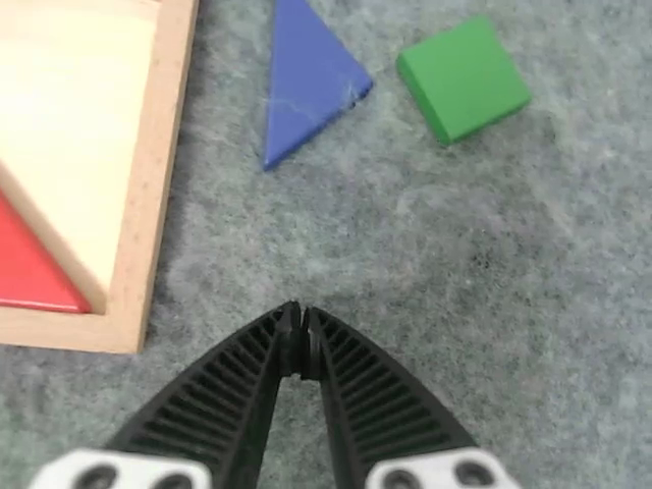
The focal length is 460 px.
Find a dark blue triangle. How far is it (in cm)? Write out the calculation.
Position in the image: (318, 80)
Edge pixels: (270, 83), (367, 91)
Size in pixels = sqrt((367 - 270)^2 + (91 - 83)^2) = 97 px
Actual size: about 3.4 cm
Depth = focal length * actual size / size in pixels = 460 * 3.4 / 97 = 16.1 cm
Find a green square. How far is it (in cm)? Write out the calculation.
Position in the image: (465, 84)
Edge pixels: (416, 102), (509, 55)
Size in pixels = sqrt((509 - 416)^2 + (102 - 55)^2) = 104 px
Actual size: about 3.9 cm
Depth = focal length * actual size / size in pixels = 460 * 3.9 / 104 = 17.2 cm
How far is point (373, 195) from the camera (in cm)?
16.0
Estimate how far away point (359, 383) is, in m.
0.099
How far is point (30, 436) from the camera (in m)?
0.131
